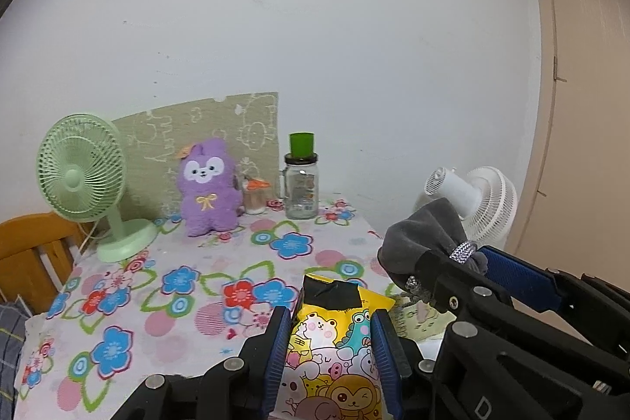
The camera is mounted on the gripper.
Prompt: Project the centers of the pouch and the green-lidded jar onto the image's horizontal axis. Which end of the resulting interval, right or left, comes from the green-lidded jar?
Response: Left

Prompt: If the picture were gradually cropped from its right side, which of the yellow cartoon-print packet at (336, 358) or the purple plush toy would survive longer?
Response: The purple plush toy

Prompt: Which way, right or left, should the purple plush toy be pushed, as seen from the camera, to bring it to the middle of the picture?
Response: Right

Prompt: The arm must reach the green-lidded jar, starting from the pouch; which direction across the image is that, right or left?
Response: Left

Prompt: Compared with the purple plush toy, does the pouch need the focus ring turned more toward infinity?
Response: No

